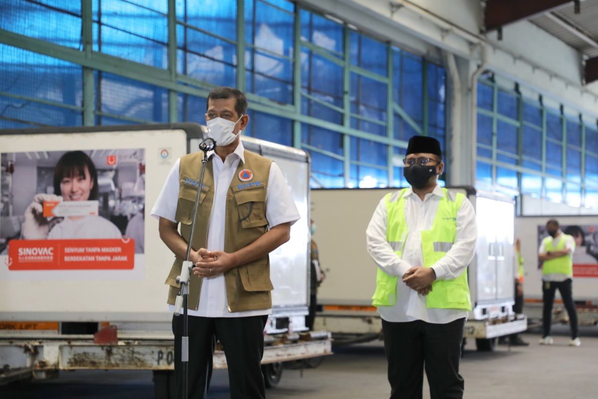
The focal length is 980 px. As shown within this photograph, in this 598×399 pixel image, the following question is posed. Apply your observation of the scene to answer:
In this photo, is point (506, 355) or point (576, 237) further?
point (576, 237)

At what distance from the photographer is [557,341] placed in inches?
719

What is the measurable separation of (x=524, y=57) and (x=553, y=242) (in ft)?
47.0

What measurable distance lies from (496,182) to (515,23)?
229 inches

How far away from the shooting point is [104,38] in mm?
15812

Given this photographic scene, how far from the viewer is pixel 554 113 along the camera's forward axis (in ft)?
121

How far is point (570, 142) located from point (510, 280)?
2410 centimetres

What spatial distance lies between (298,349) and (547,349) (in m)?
7.63

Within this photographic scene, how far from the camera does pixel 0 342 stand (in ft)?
28.0

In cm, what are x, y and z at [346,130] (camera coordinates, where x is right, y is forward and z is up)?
(115, 2378, 166)

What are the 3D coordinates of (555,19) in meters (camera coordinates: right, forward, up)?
(7.86, 30.09, 5.52)

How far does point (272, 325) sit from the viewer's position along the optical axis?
9766mm

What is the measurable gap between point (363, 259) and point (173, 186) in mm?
9369

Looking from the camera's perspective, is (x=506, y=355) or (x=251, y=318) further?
(x=506, y=355)

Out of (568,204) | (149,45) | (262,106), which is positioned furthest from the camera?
(568,204)

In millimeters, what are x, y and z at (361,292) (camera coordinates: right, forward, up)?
(882, 13961, -1321)

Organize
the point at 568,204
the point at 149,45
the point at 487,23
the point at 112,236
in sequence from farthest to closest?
the point at 568,204, the point at 487,23, the point at 149,45, the point at 112,236

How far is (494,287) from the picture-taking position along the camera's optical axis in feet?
49.1

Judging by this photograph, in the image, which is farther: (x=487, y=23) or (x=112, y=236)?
(x=487, y=23)

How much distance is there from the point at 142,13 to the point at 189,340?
1296cm

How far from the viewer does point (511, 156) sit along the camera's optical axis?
32781 mm

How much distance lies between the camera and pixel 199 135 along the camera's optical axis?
27.4ft

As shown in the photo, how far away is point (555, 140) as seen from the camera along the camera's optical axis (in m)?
37.0
